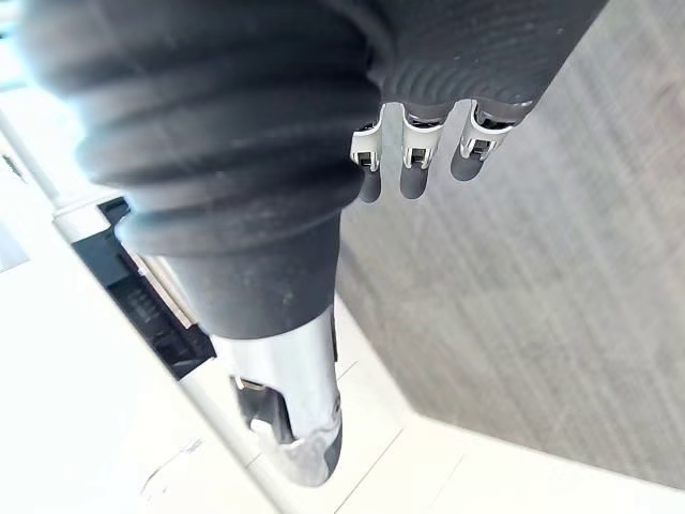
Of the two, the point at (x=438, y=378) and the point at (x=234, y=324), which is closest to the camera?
the point at (x=234, y=324)
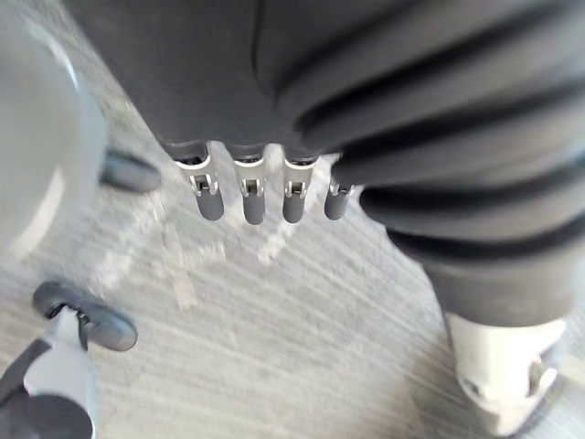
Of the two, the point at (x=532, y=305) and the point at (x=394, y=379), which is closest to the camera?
the point at (x=532, y=305)
